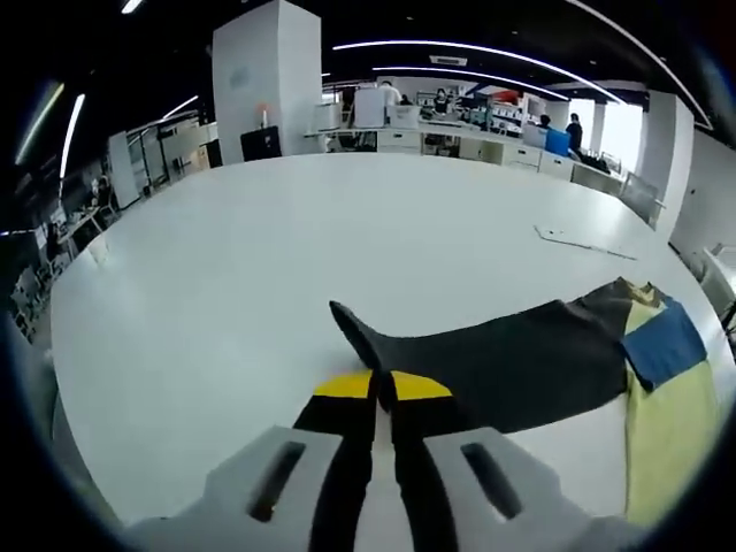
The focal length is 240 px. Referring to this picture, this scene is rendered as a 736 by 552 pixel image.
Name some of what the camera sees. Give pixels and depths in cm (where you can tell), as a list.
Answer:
- dark sleeve (507, 357): 19.1 cm
- yellow template (669, 431)
- blue garment (664, 342)
- strip (564, 242): 36.0 cm

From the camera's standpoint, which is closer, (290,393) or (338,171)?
(290,393)

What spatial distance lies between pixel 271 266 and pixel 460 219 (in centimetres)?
32.9

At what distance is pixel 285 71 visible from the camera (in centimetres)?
166.3

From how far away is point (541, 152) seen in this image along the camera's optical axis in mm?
1717

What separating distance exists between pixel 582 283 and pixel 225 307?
49.0cm

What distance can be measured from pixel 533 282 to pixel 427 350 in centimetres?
18.6

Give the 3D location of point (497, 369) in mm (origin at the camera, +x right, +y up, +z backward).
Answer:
(103, -85, -182)

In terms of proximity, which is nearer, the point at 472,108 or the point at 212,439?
the point at 212,439

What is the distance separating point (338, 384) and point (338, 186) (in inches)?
22.12

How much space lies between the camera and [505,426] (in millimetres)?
143

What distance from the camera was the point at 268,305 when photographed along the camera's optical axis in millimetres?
258

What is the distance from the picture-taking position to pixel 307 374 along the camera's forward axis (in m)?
0.191

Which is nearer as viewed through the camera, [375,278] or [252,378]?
[252,378]

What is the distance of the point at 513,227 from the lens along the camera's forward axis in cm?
40.3

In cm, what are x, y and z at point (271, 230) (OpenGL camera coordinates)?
(-19.4, 7.5, -40.8)

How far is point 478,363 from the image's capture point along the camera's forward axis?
19.0cm

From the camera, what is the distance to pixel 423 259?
0.323 meters
